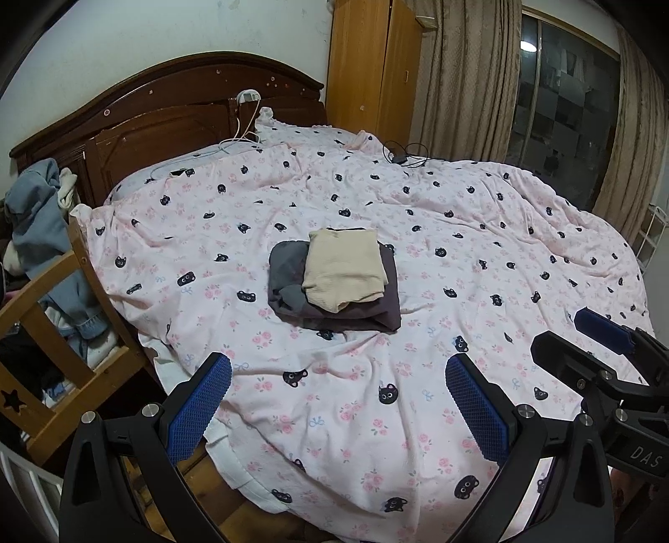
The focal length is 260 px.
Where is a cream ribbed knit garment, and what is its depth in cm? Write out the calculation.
Pixel: (345, 270)
Edge pixels: (305, 270), (384, 271)
Size in the image = √((384 - 305)² + (271 - 270)²) = 79 px
Physical size ≈ 11.5 cm
Depth = focal length · physical size / size in the image = 260 · 11.5 / 79 = 37.8 cm
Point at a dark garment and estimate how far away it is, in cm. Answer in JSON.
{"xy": [287, 296], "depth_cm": 36.0}
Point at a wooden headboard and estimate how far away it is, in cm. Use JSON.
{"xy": [177, 106], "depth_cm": 71.7}
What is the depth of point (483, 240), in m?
0.681
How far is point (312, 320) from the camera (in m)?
0.375
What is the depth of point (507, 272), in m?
0.552
